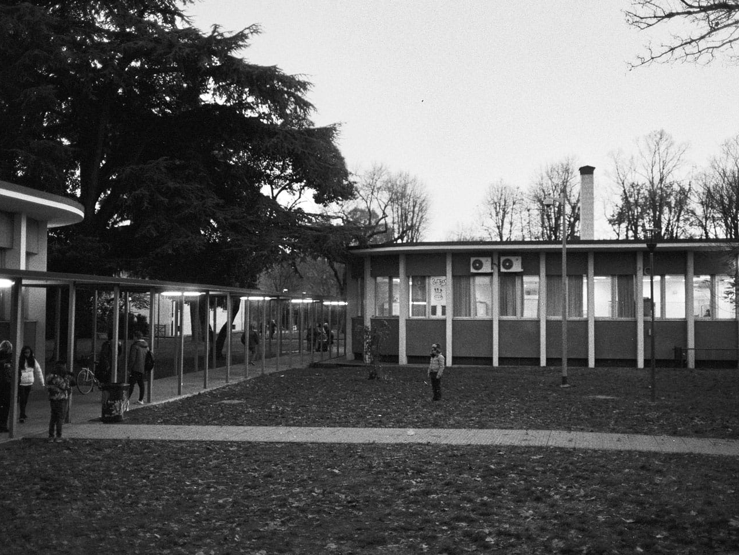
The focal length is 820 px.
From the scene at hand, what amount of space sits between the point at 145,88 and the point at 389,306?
42.9 ft

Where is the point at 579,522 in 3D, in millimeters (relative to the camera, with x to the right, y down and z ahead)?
(2091, 2436, 8209)

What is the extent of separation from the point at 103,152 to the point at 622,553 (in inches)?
1178

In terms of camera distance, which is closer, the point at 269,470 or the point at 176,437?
the point at 269,470

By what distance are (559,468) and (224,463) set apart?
4.64 meters

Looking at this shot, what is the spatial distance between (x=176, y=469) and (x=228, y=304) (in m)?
14.7

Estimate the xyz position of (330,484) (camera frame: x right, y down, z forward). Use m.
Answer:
(-0.48, 2.55, 10.19)

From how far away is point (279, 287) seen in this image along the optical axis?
71.6 meters

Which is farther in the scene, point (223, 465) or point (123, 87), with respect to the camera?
point (123, 87)

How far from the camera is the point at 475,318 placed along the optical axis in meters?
32.4

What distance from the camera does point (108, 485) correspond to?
32.6ft

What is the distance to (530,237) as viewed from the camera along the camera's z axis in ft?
239

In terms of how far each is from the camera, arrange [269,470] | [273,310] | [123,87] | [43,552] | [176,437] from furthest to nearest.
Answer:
[273,310], [123,87], [176,437], [269,470], [43,552]

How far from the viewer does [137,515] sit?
8.54 meters

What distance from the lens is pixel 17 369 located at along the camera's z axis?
44.2 feet

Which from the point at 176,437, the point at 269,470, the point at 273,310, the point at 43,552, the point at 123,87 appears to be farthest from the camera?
the point at 273,310

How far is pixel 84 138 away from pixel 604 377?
850 inches

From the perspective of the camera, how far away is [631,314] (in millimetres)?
31888

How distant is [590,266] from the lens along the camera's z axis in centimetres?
3170

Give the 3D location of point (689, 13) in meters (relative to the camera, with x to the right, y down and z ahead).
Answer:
(3.91, -3.23, 10.07)

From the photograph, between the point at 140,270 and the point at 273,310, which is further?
the point at 273,310

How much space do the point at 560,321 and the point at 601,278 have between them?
7.62ft

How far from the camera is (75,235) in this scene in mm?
30126
